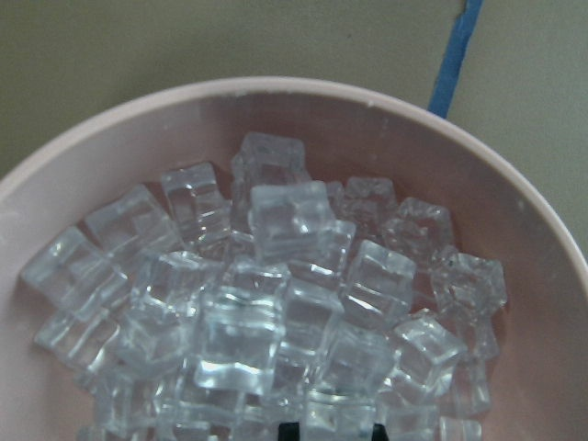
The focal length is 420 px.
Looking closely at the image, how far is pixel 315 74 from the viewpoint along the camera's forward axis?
0.651 ft

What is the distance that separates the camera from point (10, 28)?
0.19m

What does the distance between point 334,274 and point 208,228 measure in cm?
5.1

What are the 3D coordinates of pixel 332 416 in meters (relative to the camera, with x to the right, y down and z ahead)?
(0.012, 0.065, 0.139)

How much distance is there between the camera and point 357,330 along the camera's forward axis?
0.16 metres

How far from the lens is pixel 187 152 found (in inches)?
5.92

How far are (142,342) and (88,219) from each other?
50 mm

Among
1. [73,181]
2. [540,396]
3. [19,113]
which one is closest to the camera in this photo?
[73,181]

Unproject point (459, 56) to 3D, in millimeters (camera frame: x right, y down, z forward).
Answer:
(78, -77, 201)

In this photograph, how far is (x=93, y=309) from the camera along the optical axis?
0.15 meters

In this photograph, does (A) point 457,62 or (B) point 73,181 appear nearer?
(B) point 73,181

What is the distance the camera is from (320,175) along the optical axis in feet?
0.54

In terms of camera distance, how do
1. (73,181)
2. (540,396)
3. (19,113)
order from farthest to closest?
(19,113) > (540,396) > (73,181)

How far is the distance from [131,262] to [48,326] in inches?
1.52

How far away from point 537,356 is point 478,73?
13.1 cm

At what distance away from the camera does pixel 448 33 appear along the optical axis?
0.20m

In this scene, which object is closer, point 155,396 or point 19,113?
point 155,396

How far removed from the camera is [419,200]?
0.16 metres

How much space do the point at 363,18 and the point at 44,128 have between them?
15.5 cm

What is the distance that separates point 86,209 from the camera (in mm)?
144

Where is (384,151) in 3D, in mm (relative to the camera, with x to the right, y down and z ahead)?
(29, -22, 140)

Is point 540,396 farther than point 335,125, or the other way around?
point 540,396

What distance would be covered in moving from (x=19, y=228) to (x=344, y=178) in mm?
110
